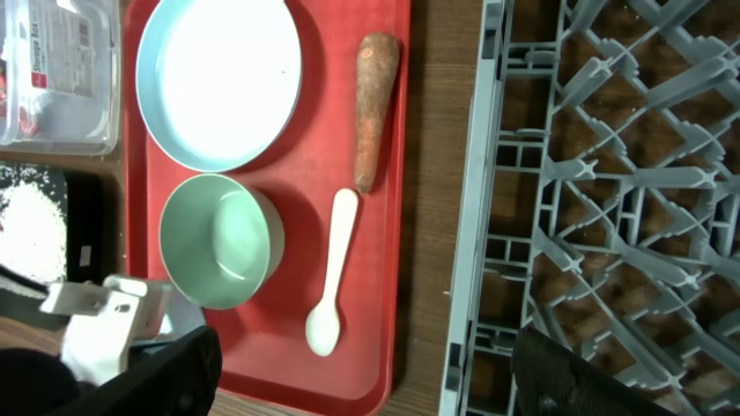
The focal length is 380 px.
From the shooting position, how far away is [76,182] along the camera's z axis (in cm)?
40.4

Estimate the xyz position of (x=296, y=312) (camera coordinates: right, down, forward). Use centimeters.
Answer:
(-6.7, 10.0, 35.8)

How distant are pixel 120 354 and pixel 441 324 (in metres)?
0.239

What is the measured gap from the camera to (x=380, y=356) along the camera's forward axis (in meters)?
0.334

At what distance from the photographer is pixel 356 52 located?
0.324m

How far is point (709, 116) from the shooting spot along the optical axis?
246 mm

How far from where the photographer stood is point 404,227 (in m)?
0.321

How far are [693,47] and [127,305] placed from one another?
1.365 ft

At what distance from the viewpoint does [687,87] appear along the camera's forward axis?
0.711ft

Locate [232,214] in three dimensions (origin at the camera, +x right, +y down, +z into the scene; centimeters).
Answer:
(-13.2, 0.7, 37.2)

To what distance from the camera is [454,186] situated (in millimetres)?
306

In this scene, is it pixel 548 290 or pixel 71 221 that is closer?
pixel 548 290

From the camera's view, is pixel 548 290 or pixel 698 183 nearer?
pixel 698 183

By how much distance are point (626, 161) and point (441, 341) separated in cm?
19.6

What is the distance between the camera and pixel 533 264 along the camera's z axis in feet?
0.946

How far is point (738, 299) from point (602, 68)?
19.8 centimetres

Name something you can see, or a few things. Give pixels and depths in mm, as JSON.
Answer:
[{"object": "pale green bowl", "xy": [221, 245], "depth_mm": 380}]

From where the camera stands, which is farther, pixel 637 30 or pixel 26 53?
pixel 26 53
